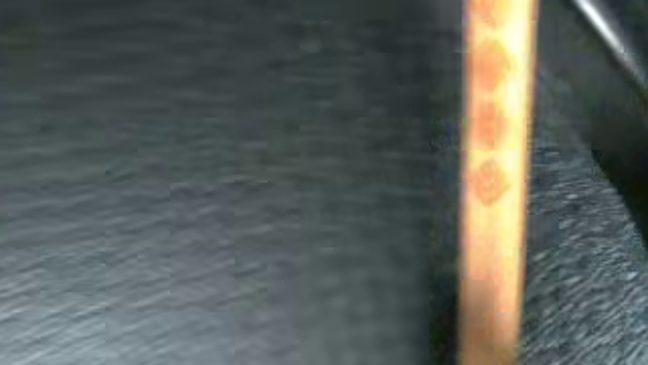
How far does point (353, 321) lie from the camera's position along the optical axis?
11.6 centimetres

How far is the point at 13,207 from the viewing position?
13.1 centimetres

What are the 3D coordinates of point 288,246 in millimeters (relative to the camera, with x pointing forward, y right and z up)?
(117, -6, -11)

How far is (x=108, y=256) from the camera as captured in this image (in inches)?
4.99

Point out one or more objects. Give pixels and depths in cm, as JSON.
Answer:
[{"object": "chopstick", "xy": [493, 165], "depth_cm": 8.6}]

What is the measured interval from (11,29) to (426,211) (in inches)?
3.13

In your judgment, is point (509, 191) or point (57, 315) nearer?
point (509, 191)

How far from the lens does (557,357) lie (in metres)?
0.106

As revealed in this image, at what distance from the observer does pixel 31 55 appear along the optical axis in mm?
125

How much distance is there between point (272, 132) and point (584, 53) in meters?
0.053

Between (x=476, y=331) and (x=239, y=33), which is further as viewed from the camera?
(x=239, y=33)

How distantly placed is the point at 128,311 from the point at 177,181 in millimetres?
27

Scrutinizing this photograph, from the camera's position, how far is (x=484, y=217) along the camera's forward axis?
89 mm

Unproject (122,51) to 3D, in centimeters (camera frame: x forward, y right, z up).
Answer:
(12.1, -3.4, 2.2)

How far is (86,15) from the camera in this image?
4.79 inches

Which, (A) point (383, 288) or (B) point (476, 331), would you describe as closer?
(B) point (476, 331)

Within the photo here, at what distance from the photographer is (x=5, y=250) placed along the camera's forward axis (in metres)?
0.132

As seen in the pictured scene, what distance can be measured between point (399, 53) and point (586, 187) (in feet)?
0.122
